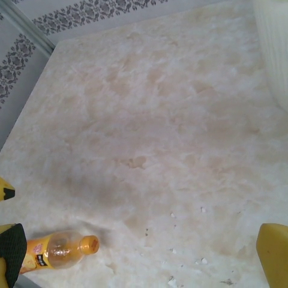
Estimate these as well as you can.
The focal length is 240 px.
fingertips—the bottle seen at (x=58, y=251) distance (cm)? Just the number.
36.8
